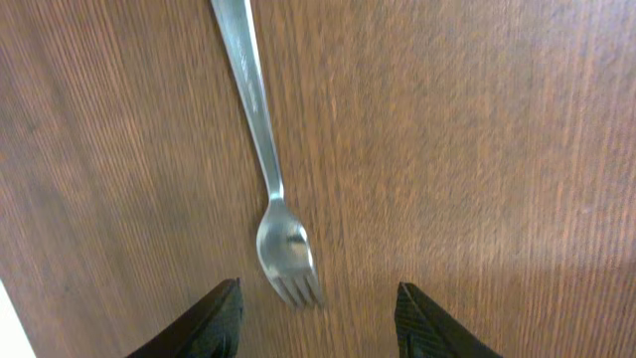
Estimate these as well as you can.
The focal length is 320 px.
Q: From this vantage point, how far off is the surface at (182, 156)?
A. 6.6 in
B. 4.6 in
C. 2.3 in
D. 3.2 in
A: A
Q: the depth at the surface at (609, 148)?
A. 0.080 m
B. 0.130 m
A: B
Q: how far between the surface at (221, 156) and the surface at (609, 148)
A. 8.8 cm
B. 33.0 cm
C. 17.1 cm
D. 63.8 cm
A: C
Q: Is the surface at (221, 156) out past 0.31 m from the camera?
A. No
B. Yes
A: A
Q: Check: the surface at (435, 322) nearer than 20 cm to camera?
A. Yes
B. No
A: A
